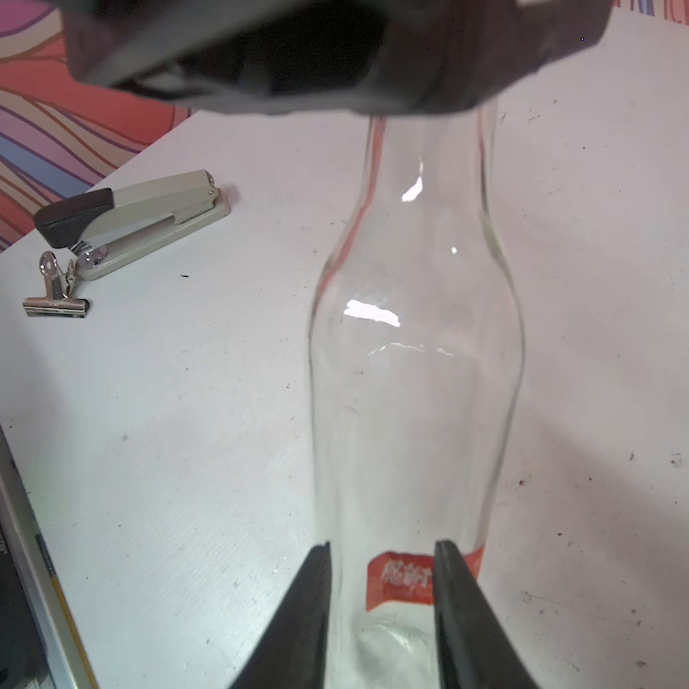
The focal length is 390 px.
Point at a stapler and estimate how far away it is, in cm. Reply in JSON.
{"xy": [111, 225], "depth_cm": 33.9}
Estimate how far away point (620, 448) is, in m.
0.233
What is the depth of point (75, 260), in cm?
35.8
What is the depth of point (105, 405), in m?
0.303
